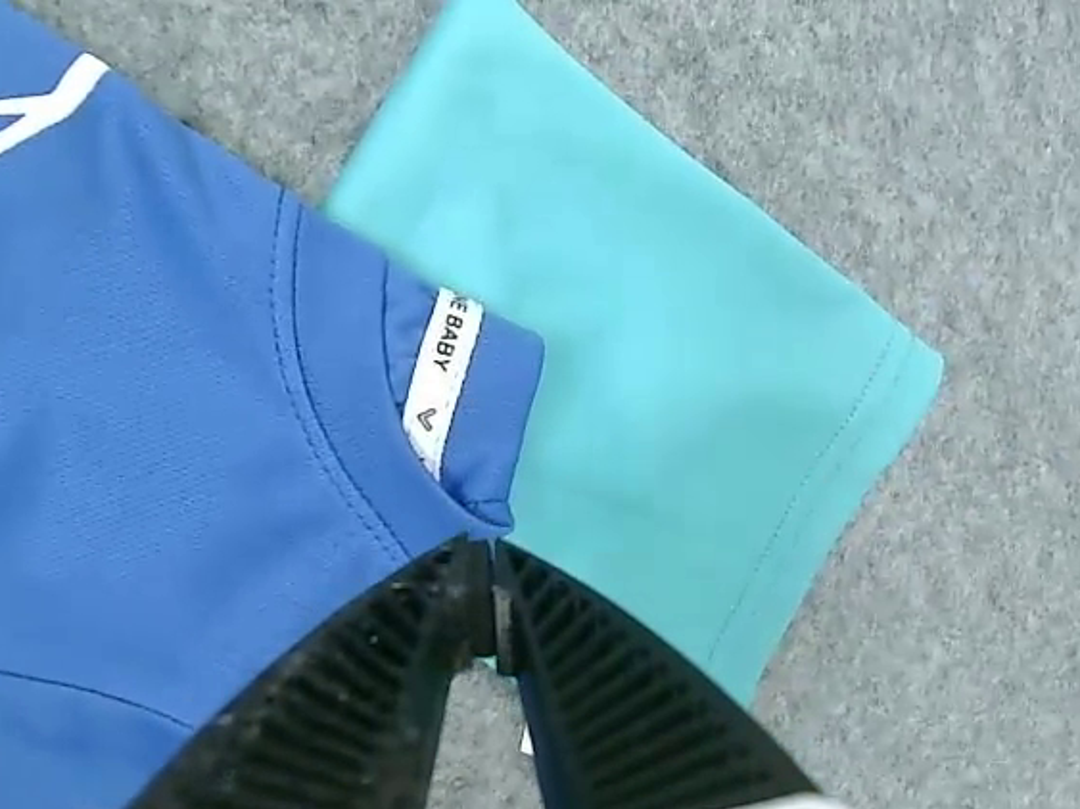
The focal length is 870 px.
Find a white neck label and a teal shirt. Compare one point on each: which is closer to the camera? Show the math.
White neck label: pixel (438, 374), depth ≈ 18.7 cm
Teal shirt: pixel (658, 384), depth ≈ 23.7 cm
Depths: 18.7 < 23.7
Closer to the camera: white neck label
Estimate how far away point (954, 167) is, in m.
0.301
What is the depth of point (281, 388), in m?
0.184
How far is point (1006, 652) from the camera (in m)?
0.336
